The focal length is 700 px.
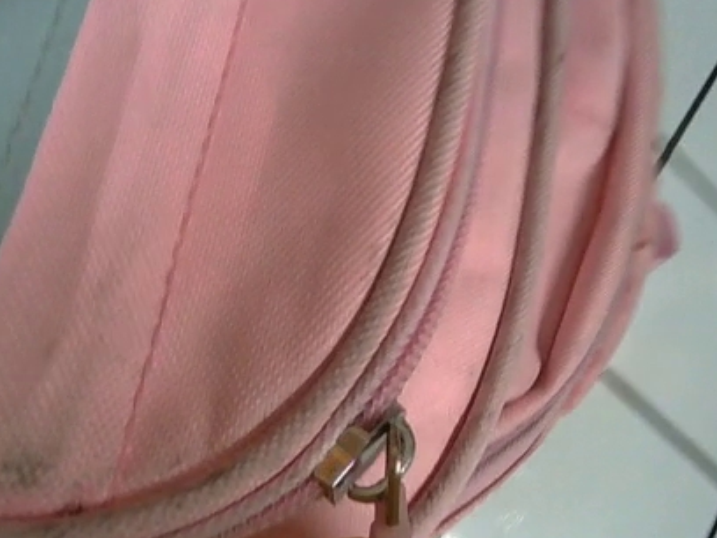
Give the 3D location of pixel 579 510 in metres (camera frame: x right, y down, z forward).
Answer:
(0.079, 0.087, 0.241)

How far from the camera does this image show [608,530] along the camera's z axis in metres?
0.244

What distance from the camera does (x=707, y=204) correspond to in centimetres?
29.5

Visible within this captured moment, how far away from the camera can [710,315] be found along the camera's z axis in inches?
11.13

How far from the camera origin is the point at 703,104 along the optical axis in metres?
0.307

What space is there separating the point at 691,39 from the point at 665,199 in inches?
3.16

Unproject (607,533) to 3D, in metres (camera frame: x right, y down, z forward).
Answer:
(0.091, 0.096, 0.243)

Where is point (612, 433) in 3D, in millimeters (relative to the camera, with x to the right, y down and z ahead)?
(95, 61, 253)

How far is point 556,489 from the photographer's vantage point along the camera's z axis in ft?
0.787

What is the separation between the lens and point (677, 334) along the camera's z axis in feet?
0.901

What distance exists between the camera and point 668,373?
269mm

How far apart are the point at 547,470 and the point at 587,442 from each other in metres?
0.021

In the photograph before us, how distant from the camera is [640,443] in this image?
0.842 ft

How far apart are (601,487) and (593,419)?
0.99 inches

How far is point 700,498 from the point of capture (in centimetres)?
26.1

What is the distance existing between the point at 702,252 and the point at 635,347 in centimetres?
5.7
